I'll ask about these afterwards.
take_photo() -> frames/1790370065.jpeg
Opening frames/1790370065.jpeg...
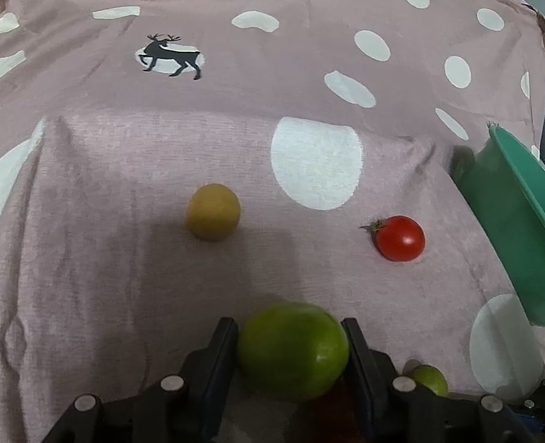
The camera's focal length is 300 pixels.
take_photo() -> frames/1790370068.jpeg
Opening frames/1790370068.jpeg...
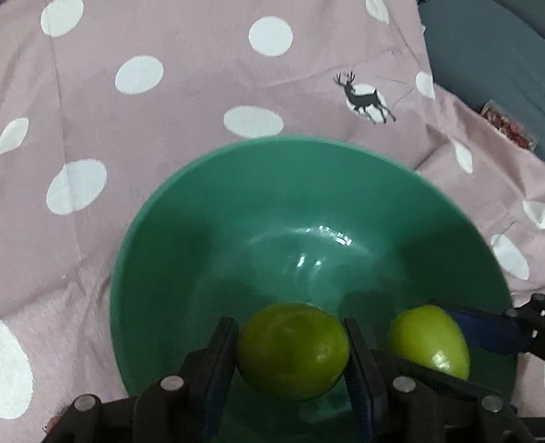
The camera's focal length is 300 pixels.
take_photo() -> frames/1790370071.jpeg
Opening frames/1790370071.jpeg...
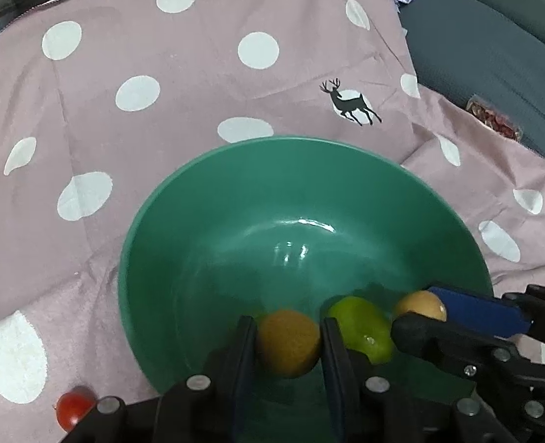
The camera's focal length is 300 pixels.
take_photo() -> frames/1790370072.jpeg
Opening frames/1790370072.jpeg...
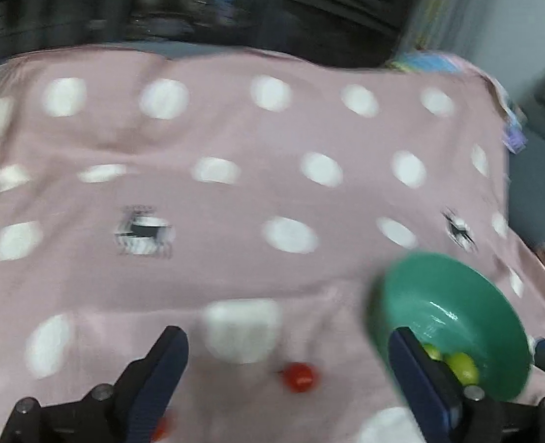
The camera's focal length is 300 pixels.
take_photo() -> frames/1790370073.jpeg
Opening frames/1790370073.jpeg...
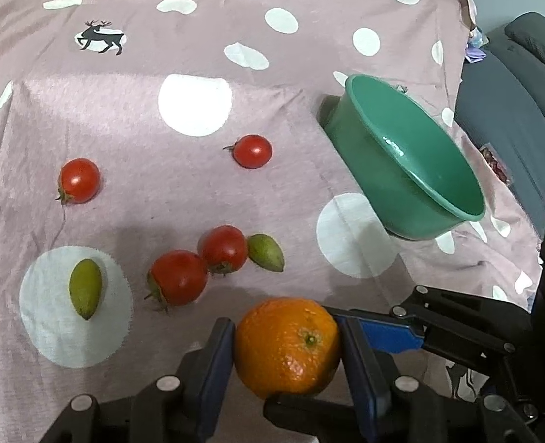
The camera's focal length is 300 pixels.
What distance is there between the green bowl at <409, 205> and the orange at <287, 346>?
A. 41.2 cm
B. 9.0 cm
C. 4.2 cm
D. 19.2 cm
D.
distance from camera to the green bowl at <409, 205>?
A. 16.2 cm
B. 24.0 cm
B.
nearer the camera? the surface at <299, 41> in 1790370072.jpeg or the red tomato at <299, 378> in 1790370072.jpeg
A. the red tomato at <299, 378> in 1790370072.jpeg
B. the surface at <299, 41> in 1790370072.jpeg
A.
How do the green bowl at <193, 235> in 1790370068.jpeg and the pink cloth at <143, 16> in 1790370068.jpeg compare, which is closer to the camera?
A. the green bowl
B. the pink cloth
A.
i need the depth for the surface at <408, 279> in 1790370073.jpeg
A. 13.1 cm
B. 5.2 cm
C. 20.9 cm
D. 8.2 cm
C.
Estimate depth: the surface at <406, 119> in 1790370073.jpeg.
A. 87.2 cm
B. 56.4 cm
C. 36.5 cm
C.
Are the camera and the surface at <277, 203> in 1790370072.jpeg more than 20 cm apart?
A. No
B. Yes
B.
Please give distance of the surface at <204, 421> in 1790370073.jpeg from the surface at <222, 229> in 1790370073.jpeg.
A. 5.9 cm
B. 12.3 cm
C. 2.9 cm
B.
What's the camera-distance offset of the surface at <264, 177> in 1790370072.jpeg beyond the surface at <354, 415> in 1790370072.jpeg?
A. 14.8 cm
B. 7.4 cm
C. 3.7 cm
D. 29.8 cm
D.
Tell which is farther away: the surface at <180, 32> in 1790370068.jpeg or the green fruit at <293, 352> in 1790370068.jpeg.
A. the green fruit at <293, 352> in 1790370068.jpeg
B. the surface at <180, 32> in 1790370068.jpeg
B.
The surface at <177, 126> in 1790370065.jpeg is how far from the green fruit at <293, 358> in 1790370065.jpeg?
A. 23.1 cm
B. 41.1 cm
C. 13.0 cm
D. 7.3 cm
C.
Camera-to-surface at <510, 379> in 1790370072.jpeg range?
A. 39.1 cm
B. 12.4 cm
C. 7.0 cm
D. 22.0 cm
D.
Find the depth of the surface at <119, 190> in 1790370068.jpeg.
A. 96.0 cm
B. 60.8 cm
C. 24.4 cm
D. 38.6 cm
C.
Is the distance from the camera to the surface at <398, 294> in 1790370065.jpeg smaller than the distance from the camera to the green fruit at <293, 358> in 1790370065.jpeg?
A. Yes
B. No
B.
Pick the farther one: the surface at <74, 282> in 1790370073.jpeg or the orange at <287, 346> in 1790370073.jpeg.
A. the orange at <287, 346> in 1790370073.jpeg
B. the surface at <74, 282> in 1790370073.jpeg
B.
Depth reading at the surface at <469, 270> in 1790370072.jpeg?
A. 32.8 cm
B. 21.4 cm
A.
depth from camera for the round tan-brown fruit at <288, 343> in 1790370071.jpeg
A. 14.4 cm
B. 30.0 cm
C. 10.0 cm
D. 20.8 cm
C.
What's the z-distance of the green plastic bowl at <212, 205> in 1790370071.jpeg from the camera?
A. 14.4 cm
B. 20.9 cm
B.
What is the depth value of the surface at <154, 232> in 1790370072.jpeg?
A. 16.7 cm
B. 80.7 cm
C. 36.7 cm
C.
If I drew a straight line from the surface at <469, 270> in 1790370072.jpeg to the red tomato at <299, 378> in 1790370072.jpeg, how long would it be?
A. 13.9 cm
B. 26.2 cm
B.
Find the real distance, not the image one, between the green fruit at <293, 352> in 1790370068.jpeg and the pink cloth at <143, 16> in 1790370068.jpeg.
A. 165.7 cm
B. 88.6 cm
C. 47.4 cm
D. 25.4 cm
C.
